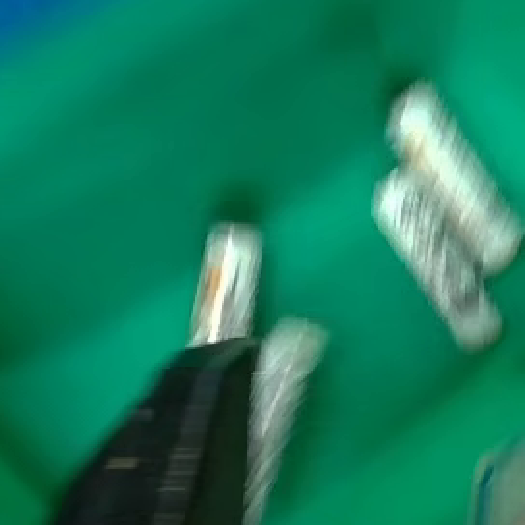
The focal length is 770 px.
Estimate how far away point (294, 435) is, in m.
0.211
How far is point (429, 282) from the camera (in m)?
0.218
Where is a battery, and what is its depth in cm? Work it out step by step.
Pixel: (412, 221)
Edge pixels: (386, 177), (487, 344)
Span in pixels = √((487 - 386)² + (344 - 177)²) = 195 px
True span ≈ 5.6 cm
Depth = focal length × true span / span in pixels = 770 × 5.6 / 195 = 22.1 cm
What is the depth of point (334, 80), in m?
0.199
